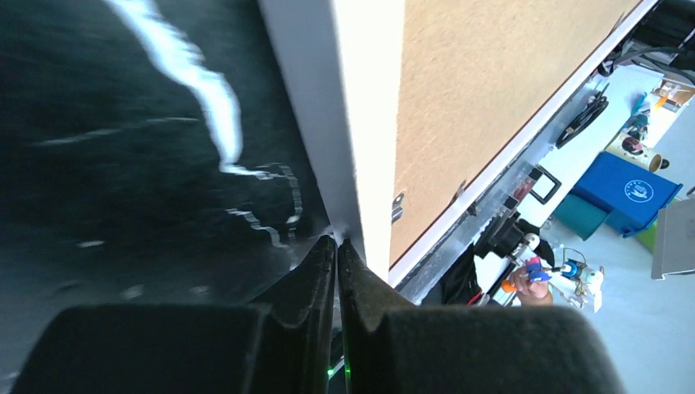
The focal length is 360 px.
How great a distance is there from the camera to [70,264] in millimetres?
69

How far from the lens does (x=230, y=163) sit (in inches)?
3.30

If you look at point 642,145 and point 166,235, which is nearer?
point 166,235

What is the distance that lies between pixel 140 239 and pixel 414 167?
13.5 centimetres

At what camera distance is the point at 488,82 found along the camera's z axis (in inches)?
7.39

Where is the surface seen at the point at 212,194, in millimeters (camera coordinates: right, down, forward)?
(-31, -1, 86)

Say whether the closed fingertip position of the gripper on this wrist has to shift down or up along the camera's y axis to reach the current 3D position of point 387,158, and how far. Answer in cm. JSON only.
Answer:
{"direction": "up", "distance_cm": 3.2}

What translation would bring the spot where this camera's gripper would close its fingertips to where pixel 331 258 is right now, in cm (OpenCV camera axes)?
(-0.1, 0.3, -2.1)

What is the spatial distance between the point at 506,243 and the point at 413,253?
99.4 cm

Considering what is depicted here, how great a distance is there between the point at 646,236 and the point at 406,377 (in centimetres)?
316.1

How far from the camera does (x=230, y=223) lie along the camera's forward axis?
9.9 centimetres

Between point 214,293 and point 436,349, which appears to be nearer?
point 436,349

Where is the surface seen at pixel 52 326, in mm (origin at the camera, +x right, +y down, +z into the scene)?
(-27, 12, 32)

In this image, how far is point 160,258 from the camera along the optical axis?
0.283ft

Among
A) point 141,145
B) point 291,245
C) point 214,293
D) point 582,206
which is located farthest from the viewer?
point 582,206

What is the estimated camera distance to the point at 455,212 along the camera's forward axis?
0.943 ft

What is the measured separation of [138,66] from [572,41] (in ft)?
1.01

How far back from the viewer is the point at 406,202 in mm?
205

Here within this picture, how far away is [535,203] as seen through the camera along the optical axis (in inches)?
93.13

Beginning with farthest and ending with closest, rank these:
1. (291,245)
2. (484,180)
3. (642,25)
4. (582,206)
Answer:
(582,206) → (642,25) → (484,180) → (291,245)

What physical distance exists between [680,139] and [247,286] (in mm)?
3656

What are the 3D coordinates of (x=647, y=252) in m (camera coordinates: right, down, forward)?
(2.084, 0.353, 2.380)

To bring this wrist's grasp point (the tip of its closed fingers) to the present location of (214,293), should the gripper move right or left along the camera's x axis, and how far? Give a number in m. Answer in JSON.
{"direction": "left", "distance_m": 0.039}

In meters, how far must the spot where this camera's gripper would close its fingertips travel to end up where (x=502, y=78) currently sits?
0.14

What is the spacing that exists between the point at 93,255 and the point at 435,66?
0.403 feet

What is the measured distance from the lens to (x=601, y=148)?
2546mm

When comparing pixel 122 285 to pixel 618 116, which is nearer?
pixel 122 285
